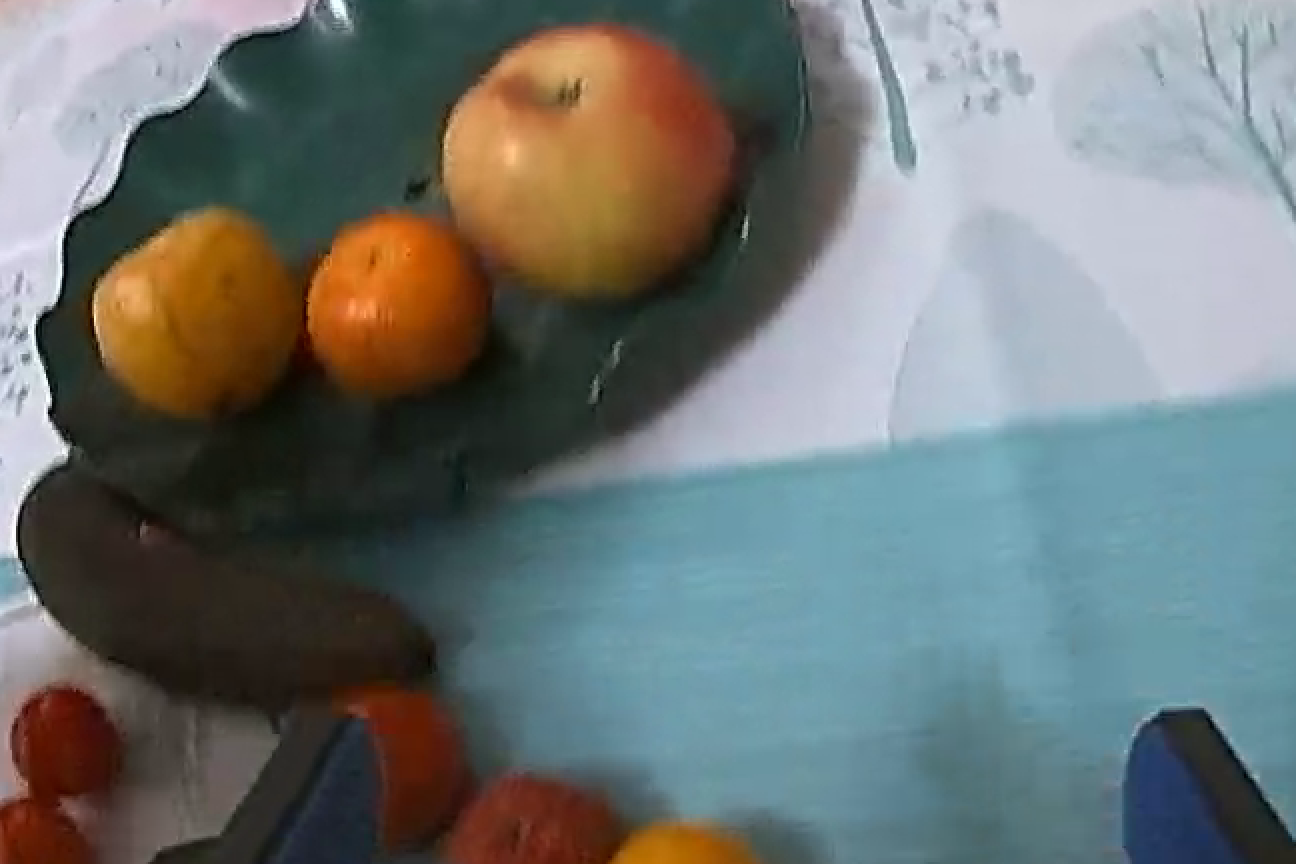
If the red tomato seen at [65, 733] were pushed straight toward the apple, which way would it move from the camera's view, right or left? Answer: right
Scanning the image right to left, which of the red tomato seen at [65, 733] or the small orange seen at [399, 309] would the arm reach last? Answer: the red tomato
Suppose the image is mirrored across its horizontal midline. Is the small orange seen at [399, 309] then left or right of centre? Answer: left
In a y-up frame laid over the photo, is the y component of the offset vector from the small orange seen at [399, 309] toward the apple positive or negative? Answer: positive
If I push the plate seen at [321, 119] from its left side, will it move away from the centre or toward the centre of the photo? Answer: toward the centre
